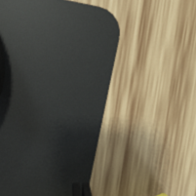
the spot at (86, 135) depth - 140 mm
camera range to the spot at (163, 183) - 153 mm
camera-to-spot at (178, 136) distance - 151 mm
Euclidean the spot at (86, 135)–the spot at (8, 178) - 48 mm
